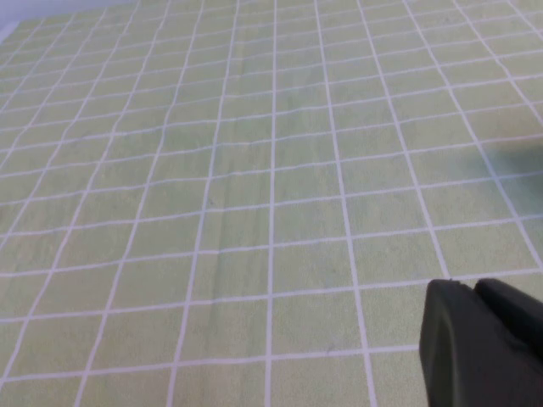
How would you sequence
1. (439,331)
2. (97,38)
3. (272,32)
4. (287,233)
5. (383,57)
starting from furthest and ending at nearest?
(97,38) → (272,32) → (383,57) → (287,233) → (439,331)

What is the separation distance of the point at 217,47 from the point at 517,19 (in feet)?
0.989

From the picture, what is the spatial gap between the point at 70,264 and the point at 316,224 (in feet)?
0.533

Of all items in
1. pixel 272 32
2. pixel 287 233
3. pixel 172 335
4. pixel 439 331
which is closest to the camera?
pixel 439 331

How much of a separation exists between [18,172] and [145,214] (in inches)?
5.71

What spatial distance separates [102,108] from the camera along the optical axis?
0.496 meters

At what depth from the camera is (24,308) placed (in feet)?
1.028

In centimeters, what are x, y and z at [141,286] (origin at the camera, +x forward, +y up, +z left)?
(31.1, -4.6, 7.7)

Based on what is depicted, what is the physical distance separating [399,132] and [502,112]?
76 mm

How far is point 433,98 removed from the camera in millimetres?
411

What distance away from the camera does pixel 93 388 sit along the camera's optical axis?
0.857 feet

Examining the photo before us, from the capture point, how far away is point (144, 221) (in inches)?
14.04

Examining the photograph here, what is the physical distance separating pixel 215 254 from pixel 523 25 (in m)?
0.373

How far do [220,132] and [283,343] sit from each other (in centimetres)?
21.9

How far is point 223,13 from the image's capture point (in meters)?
0.638

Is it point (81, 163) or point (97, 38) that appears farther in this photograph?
point (97, 38)

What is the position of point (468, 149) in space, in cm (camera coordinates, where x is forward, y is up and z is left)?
(35.5, 4.2, -13.8)

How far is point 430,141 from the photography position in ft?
1.215

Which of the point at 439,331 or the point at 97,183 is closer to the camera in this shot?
the point at 439,331

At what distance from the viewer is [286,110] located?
43.8cm

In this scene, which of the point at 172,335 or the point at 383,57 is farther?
the point at 383,57

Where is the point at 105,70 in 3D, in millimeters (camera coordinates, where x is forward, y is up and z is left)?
(564, 153, 178)

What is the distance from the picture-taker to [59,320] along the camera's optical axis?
0.300 meters
